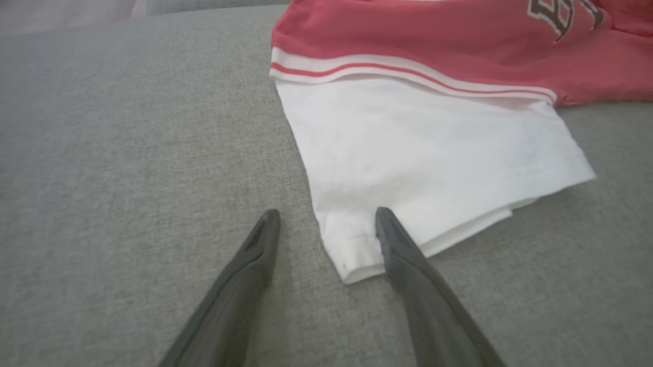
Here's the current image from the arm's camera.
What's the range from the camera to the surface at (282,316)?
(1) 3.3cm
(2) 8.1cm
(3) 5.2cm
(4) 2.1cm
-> (2) 8.1cm
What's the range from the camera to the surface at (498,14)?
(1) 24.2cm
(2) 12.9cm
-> (2) 12.9cm
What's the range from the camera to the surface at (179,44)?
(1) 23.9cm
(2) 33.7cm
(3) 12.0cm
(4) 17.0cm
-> (4) 17.0cm
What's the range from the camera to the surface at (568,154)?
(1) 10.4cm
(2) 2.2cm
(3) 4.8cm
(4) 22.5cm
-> (1) 10.4cm
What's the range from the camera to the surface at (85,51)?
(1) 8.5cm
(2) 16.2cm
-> (2) 16.2cm
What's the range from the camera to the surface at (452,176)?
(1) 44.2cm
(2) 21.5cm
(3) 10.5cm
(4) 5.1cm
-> (3) 10.5cm
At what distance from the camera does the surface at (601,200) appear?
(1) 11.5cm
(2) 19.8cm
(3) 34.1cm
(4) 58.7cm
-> (1) 11.5cm
